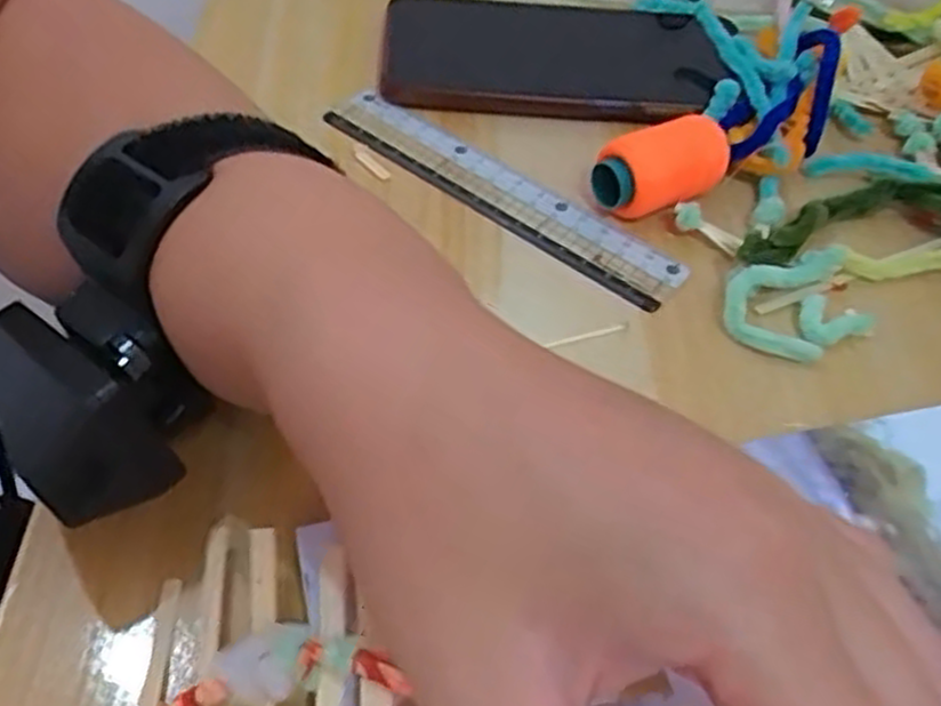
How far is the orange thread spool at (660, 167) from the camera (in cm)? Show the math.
Opposite edges: (591, 189), (729, 144)
True size ~ 5.6 cm
Size in the image = sqrt((729 - 591)**2 + (189 - 144)**2) = 145 px
Focal length ~ 860 px
Distance = focal length * true size / size in the image = 860 * 5.6 / 145 = 33.2 cm
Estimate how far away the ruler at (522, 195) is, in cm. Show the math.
Opposite edges: (346, 103), (672, 292)
True size ~ 14.7 cm
Size in the image = sqrt((672 - 346)**2 + (292 - 103)**2) = 377 px
Distance = focal length * true size / size in the image = 860 * 14.7 / 377 = 33.5 cm
